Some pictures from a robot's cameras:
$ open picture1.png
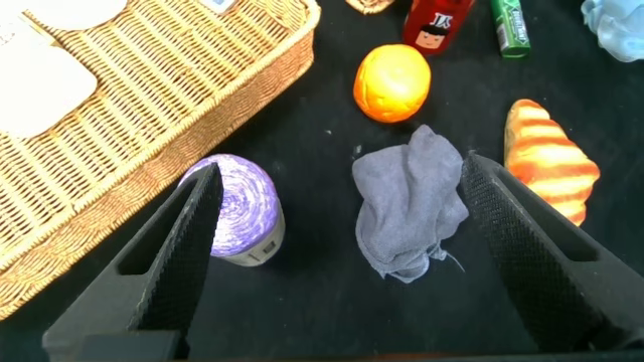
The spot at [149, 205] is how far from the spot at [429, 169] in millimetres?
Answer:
~252 millimetres
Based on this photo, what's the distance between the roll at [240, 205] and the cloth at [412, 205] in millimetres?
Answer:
~138 millimetres
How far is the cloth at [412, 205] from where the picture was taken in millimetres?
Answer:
~258 millimetres
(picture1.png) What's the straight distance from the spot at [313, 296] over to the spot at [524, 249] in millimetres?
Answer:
~222 millimetres
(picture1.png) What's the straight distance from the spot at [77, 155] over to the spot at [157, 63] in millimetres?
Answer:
~120 millimetres
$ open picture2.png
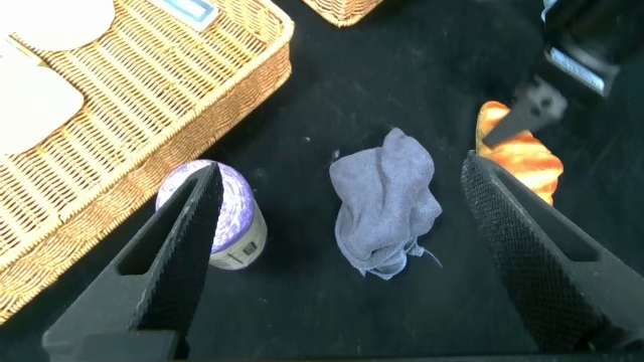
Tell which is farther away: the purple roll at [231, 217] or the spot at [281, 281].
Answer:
the spot at [281, 281]
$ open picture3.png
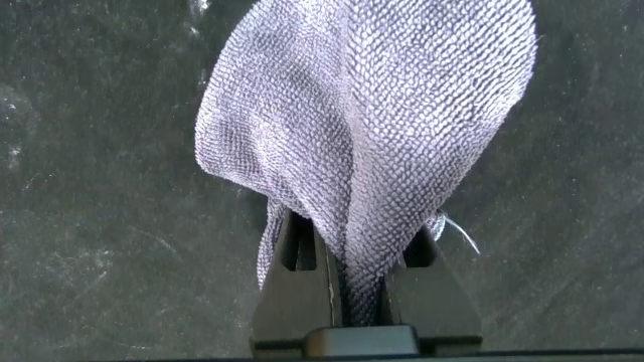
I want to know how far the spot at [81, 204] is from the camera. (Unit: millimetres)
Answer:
~128 millimetres
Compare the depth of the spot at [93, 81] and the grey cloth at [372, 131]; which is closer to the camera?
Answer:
the grey cloth at [372, 131]
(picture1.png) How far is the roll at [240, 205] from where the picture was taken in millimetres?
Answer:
~192 millimetres
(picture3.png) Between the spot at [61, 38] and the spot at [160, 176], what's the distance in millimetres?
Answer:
~56 millimetres
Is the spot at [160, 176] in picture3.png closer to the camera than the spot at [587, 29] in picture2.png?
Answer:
yes
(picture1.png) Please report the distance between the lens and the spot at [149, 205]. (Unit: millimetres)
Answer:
~300 millimetres
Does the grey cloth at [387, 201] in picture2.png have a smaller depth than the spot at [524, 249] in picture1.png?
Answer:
no
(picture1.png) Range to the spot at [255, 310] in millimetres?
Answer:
~277 millimetres
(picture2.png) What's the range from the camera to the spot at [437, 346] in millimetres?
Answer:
~287 millimetres
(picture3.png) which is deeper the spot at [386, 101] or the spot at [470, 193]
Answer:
the spot at [470, 193]
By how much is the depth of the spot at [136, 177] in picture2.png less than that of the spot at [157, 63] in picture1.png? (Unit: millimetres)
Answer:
61 millimetres
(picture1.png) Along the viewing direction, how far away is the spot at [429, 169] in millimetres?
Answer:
~265 millimetres
